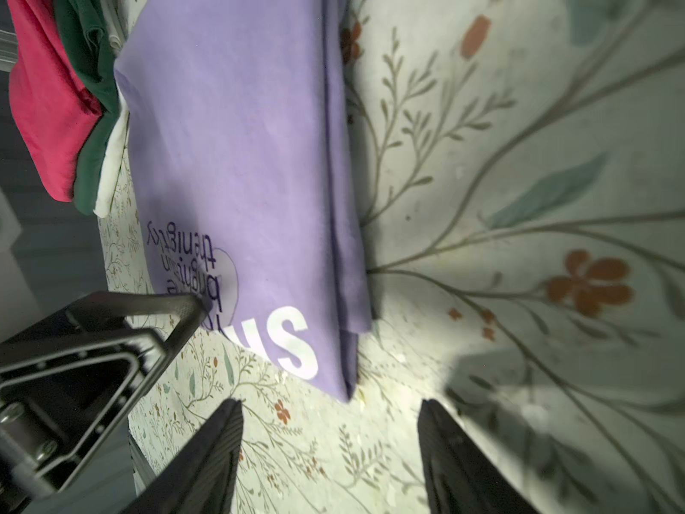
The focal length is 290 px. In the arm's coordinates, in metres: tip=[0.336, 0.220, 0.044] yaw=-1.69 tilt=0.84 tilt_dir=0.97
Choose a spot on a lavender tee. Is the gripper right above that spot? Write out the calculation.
Lavender tee: pixel (230, 72)
Going straight down, the gripper lands at: (384, 375)
Gap right in the image: about -0.057 m
Gap up in the image: about 0.117 m
Image right, in the arm's axes = (cos(yaw), sin(yaw)) = (cos(-1.69), sin(-1.69)) = (-0.119, -0.993)
Image up, in the arm's axes = (-sin(yaw), cos(yaw)) = (0.993, -0.119)
Move = gap right * image right + gap up * image up = -0.057 * (-0.119, -0.993) + 0.117 * (0.993, -0.119) = (0.123, 0.043) m
Target = tip + move = (0.336, 0.220) + (0.123, 0.043) = (0.459, 0.263) m
Distance to move = sqrt(0.123^2 + 0.043^2) = 0.130 m
Lined up (within 0.02 m)? 0.130 >= 0.02, so no
